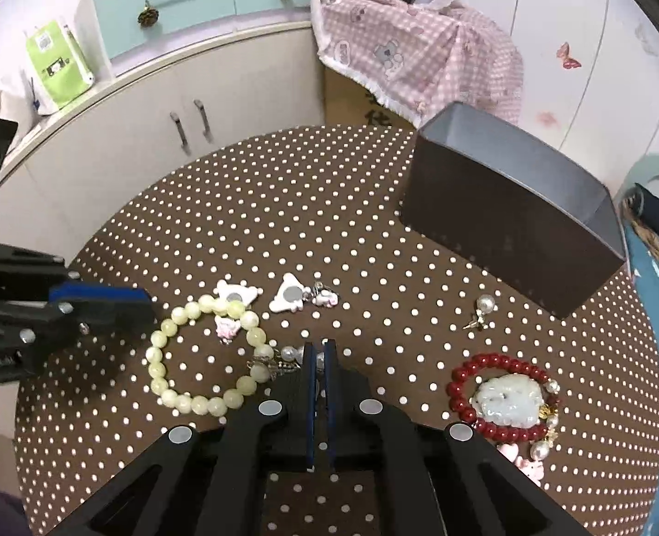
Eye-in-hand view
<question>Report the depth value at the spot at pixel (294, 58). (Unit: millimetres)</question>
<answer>689 mm</answer>
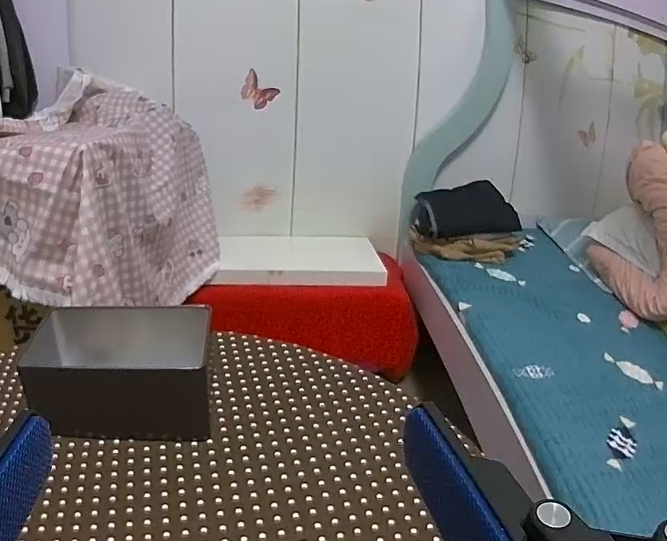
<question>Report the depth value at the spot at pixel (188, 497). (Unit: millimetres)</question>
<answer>294 mm</answer>
